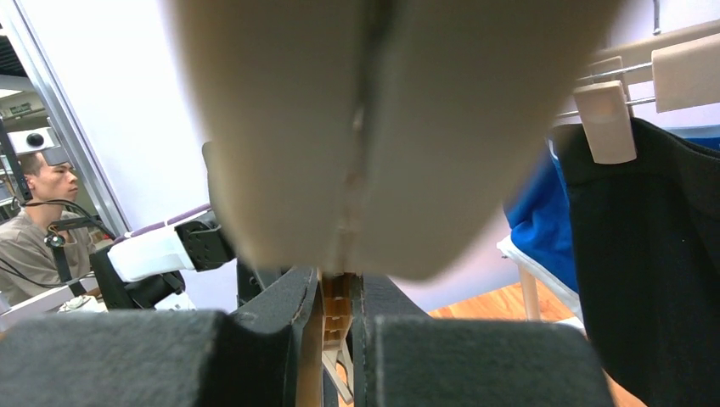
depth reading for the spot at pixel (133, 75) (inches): 26.6
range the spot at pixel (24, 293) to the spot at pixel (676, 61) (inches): 37.4
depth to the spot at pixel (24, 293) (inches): 26.6
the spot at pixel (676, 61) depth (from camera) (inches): 6.5
